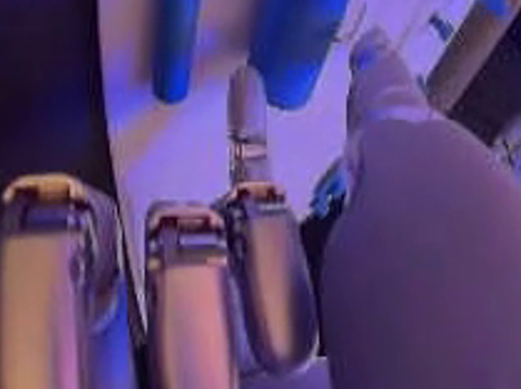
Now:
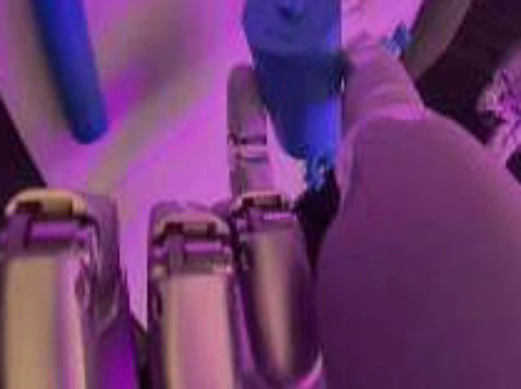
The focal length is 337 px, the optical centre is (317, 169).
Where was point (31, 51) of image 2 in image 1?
[136, 2]
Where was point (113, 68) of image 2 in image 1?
[196, 46]
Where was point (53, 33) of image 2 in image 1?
out of view
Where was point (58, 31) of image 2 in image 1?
out of view
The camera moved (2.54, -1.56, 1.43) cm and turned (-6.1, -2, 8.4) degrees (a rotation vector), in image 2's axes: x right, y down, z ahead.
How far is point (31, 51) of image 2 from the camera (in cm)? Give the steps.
Same point in image 1: (136, 2)
Lens distortion: too large to triangulate
Depth ≈ 7.8 cm
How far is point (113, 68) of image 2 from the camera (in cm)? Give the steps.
Same point in image 1: (196, 46)
Lens distortion: too large to triangulate
Depth ≈ 11.0 cm
